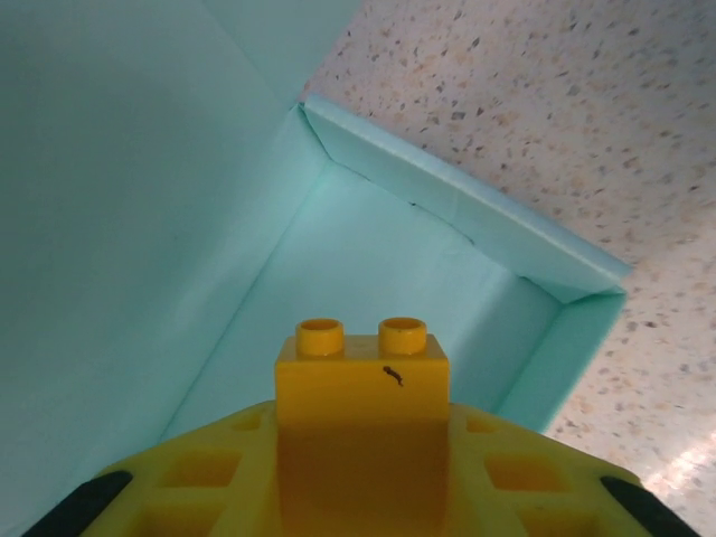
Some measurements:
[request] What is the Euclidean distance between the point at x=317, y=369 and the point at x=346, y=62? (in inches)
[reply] 5.3in
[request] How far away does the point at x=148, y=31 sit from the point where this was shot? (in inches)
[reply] 2.8in
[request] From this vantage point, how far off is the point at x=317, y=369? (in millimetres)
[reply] 76mm
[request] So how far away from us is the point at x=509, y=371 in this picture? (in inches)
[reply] 5.8in
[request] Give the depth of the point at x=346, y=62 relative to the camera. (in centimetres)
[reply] 16.9cm
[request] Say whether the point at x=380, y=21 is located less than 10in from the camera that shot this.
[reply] Yes
